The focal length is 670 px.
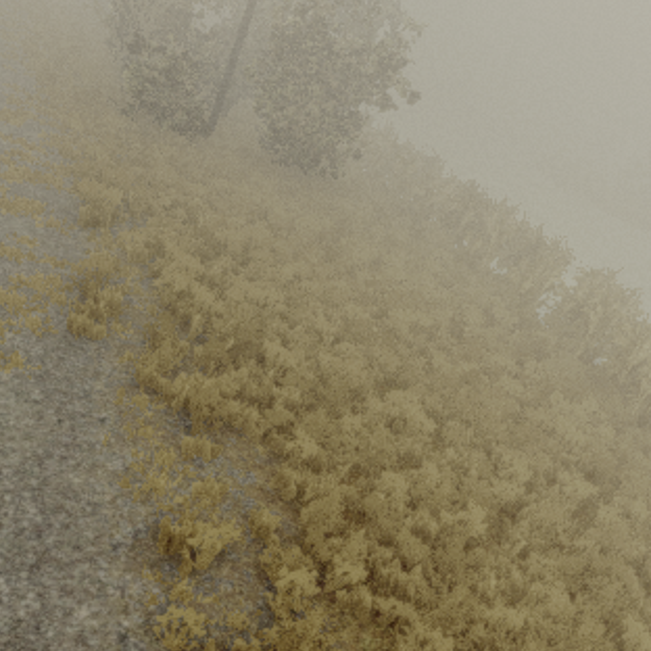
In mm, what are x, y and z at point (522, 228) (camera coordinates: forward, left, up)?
(23585, -7045, 3335)

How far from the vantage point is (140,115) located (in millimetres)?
21857

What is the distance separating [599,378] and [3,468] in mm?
12222

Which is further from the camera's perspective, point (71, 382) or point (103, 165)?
point (103, 165)

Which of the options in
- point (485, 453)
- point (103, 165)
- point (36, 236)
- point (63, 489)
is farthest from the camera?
point (103, 165)

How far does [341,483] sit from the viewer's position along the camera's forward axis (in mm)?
8537

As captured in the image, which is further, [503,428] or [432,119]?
[432,119]

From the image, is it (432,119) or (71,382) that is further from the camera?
(432,119)

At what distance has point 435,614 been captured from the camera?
6274 mm

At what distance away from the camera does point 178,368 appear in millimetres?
9422

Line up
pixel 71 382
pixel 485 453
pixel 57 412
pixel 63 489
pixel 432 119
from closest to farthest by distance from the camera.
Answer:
pixel 63 489, pixel 57 412, pixel 71 382, pixel 485 453, pixel 432 119

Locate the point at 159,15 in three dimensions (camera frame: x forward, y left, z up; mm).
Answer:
(25029, 5714, 10750)

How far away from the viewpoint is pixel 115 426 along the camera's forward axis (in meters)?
7.78

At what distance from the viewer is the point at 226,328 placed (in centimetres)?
1035

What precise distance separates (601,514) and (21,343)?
816 centimetres

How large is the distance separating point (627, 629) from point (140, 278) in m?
8.91

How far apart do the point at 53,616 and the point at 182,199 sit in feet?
38.4

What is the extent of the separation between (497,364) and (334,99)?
11770mm

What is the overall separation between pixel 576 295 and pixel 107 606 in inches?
592

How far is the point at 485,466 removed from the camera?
936cm

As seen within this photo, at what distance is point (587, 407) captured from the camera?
12.7 m

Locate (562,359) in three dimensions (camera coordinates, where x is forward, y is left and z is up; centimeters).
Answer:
(1509, -552, -84)
